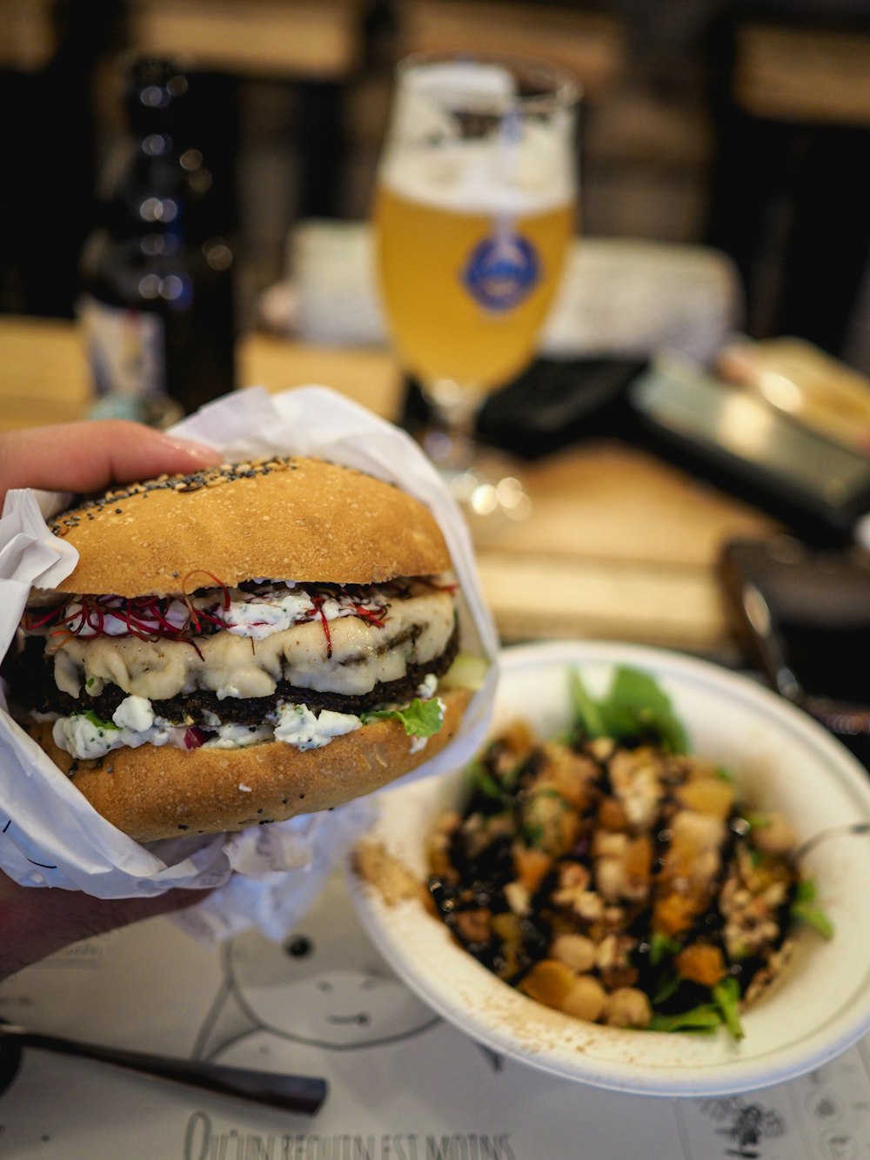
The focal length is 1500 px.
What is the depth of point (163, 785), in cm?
39.3
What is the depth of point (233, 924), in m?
0.45
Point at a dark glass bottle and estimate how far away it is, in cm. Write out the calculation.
Pixel: (159, 260)
Opposite edges: (156, 420), (159, 62)
Size in the image = sqrt((159 - 156)**2 + (420 - 62)**2) = 358 px
True size ~ 14.6 cm
Distance = focal length * true size / size in the image = 1500 * 14.6 / 358 = 61.2 cm
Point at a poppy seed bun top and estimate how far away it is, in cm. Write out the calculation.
Pixel: (250, 529)
Opposite edges: (55, 533), (434, 522)
Size in the image = sqrt((434 - 55)**2 + (533 - 522)**2) = 379 px
True size ~ 10.4 cm
Distance = focal length * true size / size in the image = 1500 * 10.4 / 379 = 41.2 cm
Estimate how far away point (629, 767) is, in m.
0.48
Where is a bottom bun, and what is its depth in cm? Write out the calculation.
Pixel: (244, 776)
Opposite edges: (87, 797), (452, 738)
Size in the image = sqrt((452 - 87)**2 + (797 - 738)**2) = 370 px
True size ~ 9.8 cm
Distance = focal length * true size / size in the image = 1500 * 9.8 / 370 = 39.7 cm
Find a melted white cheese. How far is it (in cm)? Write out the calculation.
Pixel: (264, 654)
Opposite edges: (55, 675), (448, 637)
Size in the image = sqrt((448 - 55)**2 + (675 - 637)**2) = 395 px
True size ~ 10.6 cm
Distance = focal length * true size / size in the image = 1500 * 10.6 / 395 = 40.3 cm
